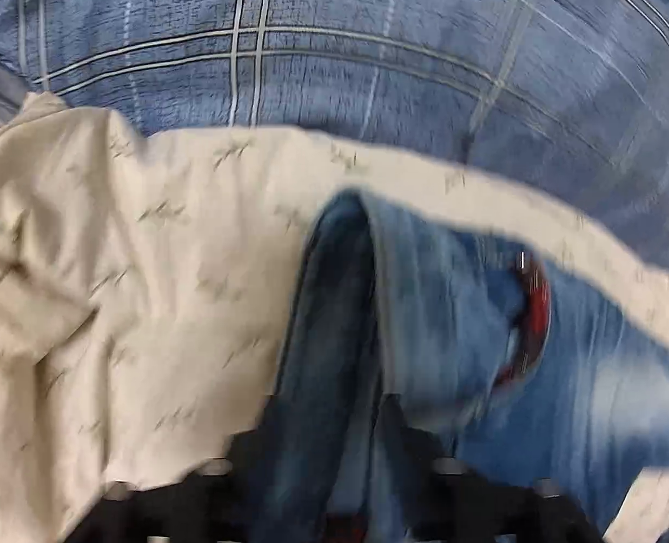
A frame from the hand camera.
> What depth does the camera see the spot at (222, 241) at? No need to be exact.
0.16m from the camera.
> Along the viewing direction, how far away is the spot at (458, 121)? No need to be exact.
It's roughly 0.18m from the lens.
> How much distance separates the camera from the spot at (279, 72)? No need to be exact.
It's 0.16m away.
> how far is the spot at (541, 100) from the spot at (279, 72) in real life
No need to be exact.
Straight line: 0.16m.
